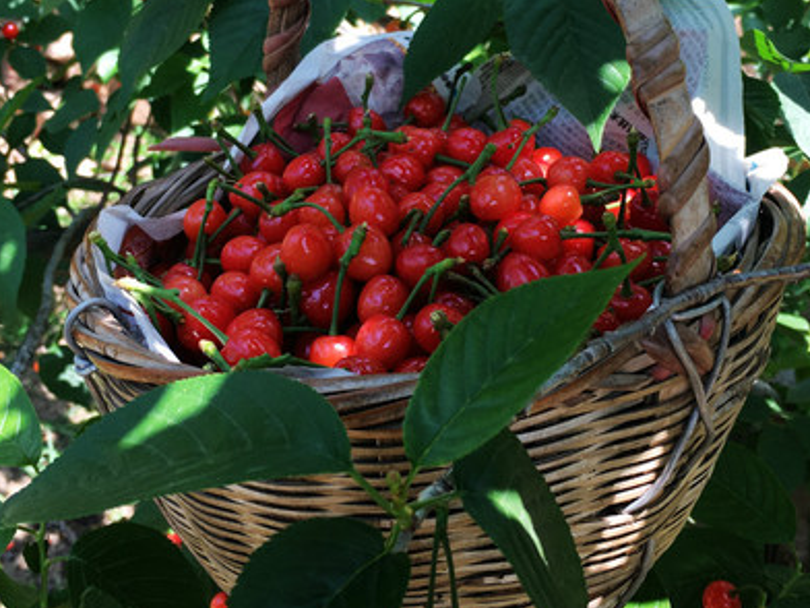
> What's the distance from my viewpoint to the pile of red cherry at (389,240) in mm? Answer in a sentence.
Along the camera's viewing axis, the pile of red cherry at (389,240) is 636 mm out.
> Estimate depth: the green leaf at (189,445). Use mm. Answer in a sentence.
The camera's distance to the green leaf at (189,445) comes out to 384 mm.
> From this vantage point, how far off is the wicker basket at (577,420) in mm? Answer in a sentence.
The wicker basket at (577,420) is at a depth of 480 mm.
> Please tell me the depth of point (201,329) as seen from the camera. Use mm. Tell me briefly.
The camera sees point (201,329) at a depth of 581 mm.
